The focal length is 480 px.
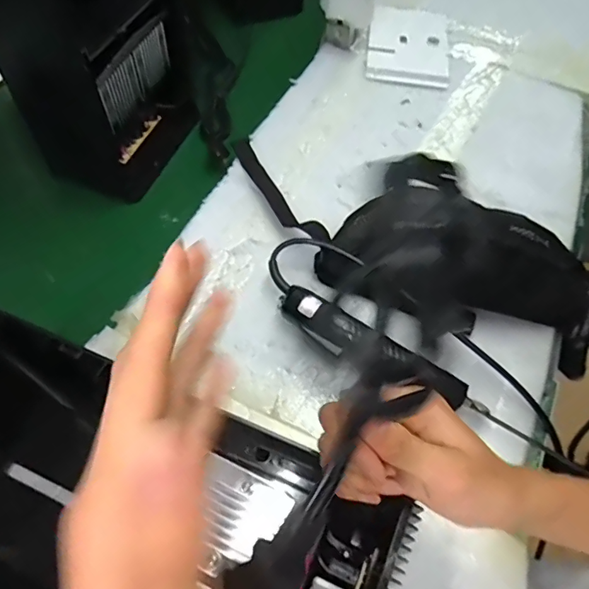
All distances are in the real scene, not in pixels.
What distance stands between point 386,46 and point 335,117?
0.188m

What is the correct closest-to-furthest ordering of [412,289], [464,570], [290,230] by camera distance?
[464,570] → [412,289] → [290,230]

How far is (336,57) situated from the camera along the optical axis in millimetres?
756

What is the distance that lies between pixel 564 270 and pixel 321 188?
11.52 inches

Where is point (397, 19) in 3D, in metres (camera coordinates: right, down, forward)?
(0.171, -0.456, 0.819)

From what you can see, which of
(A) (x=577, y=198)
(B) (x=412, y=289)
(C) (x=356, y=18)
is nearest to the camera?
(B) (x=412, y=289)

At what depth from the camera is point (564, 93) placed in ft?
2.469

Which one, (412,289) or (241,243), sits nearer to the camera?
(412,289)

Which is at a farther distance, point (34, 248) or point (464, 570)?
point (34, 248)

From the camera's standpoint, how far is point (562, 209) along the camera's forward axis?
0.650 meters

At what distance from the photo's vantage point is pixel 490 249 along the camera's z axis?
48.4 cm

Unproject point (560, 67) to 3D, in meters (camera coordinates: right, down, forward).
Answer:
(0.414, -0.352, 0.774)

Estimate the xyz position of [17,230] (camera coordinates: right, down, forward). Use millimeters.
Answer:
(-403, -93, 690)

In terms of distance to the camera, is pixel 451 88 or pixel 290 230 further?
pixel 451 88

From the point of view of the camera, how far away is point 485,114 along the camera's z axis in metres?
0.713

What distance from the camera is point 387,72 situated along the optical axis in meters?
0.745

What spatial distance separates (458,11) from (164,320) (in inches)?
58.12

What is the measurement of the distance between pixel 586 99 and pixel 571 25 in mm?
451

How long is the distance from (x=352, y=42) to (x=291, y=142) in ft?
0.781

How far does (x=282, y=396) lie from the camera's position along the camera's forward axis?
1.568ft

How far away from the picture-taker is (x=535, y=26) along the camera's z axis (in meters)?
1.185

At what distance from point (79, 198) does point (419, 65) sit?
564 millimetres

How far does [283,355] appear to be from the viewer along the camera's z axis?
0.503 m
